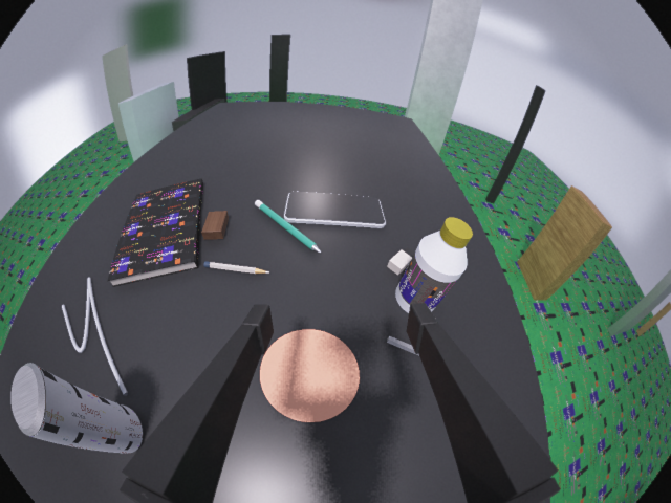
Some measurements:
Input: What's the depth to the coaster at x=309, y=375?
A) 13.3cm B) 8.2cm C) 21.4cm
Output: C
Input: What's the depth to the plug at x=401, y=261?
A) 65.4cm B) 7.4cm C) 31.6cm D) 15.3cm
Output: C
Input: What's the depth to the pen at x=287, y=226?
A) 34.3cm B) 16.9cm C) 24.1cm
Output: A
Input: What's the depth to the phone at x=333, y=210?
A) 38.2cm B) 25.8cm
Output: A
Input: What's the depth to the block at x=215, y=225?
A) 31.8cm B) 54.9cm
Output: A
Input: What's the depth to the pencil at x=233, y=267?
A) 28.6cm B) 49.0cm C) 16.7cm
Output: A
